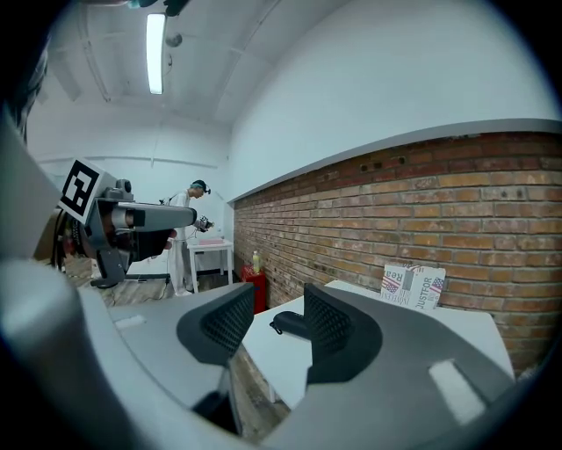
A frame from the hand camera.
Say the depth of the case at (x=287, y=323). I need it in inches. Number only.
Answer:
13.0
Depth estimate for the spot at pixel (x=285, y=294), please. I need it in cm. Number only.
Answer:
111.7
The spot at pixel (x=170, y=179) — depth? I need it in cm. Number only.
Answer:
195.1
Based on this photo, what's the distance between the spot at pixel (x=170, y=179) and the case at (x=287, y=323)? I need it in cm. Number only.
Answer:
278.9
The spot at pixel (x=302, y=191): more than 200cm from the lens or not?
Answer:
No
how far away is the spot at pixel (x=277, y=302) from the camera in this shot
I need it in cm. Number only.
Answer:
122.9
